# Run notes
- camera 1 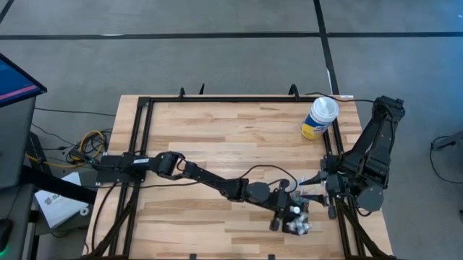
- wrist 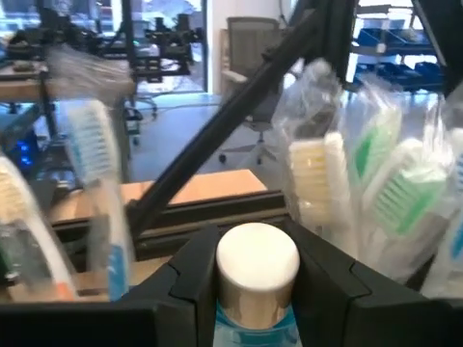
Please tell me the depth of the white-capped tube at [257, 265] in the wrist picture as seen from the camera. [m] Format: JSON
{"answer_m": 0.081}
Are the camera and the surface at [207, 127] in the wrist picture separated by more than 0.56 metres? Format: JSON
{"answer": false}
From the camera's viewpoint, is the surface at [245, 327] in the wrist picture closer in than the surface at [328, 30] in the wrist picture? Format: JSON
{"answer": true}
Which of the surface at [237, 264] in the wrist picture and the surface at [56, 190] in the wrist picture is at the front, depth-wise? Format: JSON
{"answer": "surface at [237, 264] in the wrist picture"}
